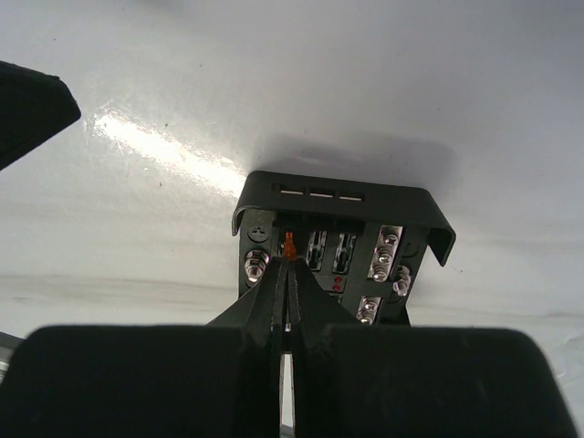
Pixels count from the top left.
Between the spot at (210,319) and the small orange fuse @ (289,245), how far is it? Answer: 10.1 cm
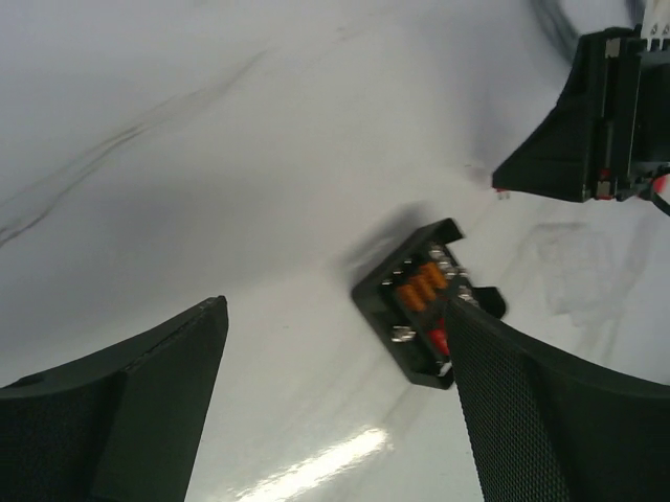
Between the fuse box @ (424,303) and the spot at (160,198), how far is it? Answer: 17.1 cm
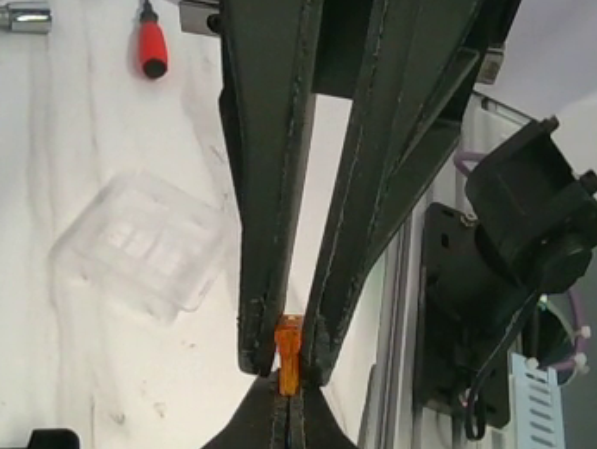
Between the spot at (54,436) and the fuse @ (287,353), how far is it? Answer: 23.1 cm
